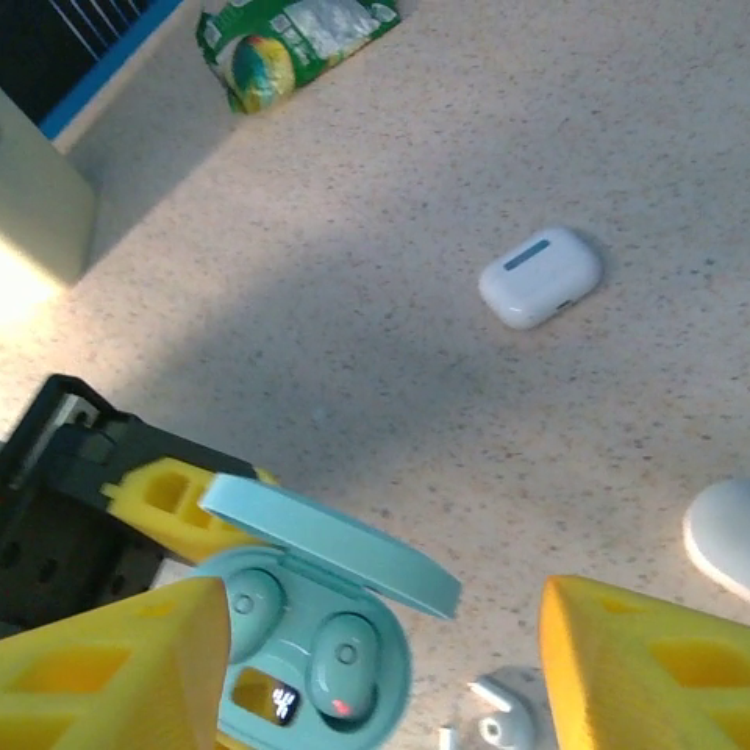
Input: If this photo were rotated a quarter turn clockwise, which part would the small white case at x=541, y=278 end up in, top or bottom?
A: top
B: bottom
Output: B: bottom
Input: Within the frame, could more equal-width items be lined up side by side to the right of the loose white earbud at x=497, y=722 than to its left?
A: yes
B: no
Output: B: no
